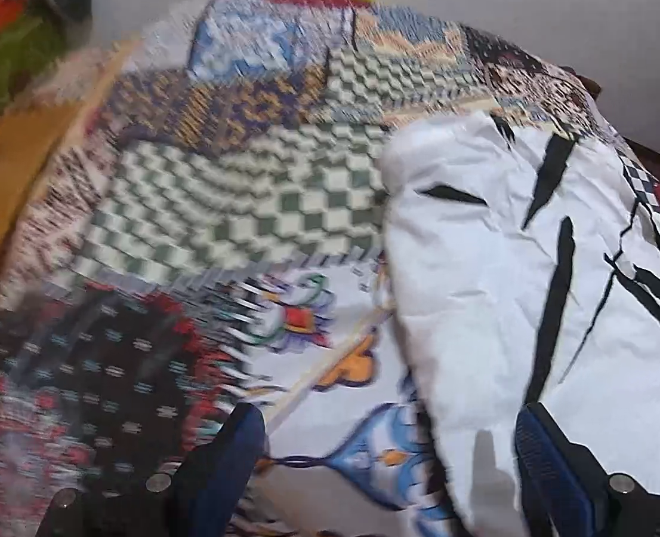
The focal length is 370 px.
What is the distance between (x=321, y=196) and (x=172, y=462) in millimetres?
170

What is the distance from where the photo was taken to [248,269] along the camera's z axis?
0.663 feet

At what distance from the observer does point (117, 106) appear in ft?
1.099

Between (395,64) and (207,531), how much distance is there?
46.8 cm

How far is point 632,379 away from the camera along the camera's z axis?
0.136m

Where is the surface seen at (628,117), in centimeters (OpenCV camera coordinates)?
(150.7, -87.3, 134.0)

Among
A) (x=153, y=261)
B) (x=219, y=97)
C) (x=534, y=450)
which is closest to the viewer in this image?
(x=534, y=450)

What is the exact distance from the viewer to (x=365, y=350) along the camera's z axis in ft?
0.545

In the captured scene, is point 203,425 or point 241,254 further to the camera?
point 241,254

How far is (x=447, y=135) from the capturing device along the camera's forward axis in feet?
0.560

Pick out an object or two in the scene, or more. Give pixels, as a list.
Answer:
- crumpled white garment (538, 308)
- patchwork bedspread (222, 206)

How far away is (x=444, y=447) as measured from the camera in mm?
125

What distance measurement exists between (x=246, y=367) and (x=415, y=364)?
0.254ft

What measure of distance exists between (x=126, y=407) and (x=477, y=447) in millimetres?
165

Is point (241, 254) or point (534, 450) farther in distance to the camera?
point (241, 254)

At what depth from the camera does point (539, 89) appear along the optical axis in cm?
44.5

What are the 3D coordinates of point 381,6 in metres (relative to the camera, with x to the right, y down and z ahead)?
(0.062, -0.439, 0.493)

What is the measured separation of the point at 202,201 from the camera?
12.07 inches
